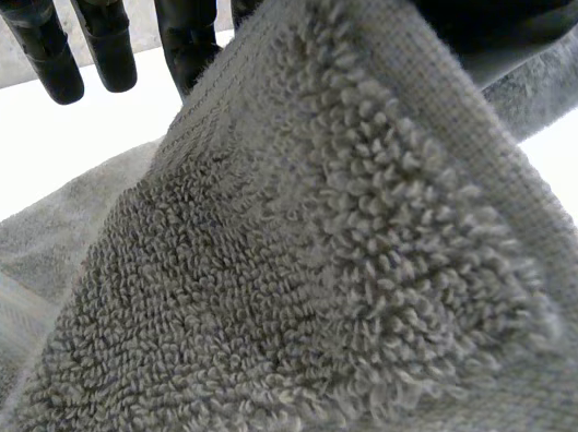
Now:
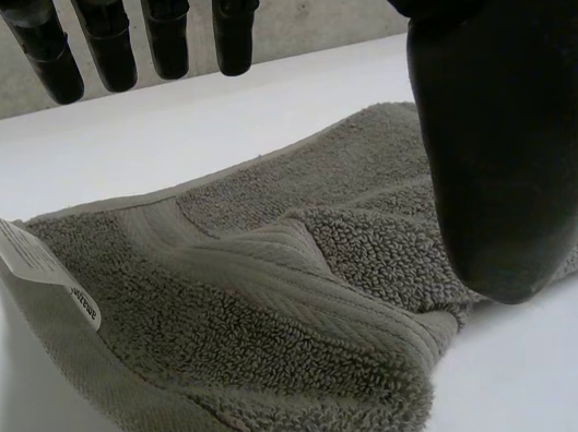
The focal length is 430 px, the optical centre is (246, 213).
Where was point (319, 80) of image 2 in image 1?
[88, 99]
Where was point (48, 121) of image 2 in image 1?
out of view
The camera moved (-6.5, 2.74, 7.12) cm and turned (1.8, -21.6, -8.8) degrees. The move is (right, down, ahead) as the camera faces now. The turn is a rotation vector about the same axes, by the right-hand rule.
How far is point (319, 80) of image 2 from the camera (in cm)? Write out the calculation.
Match in image 1: (88, 99)
Lens distortion: small
Without the rotation = (88, 99) rotated by (-1.8, 21.6, 8.8) degrees = (273, 110)
Shift in x = 273 − 319 = -46 px
Pixels from centre = 273 − 246 = 27 px
Depth = (focal length × move right − pixels from centre × move ahead) ÷ shift = (430 × (-6.5) − 27 × 7.12) ÷ (-46) = (-2795 − 192.24) ÷ (-46) = -2987.24 ÷ (-46) = 64.9 cm
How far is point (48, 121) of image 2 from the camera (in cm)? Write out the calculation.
Match in image 1: out of view, so can't triangulate
Depth ≈ 55.3 cm
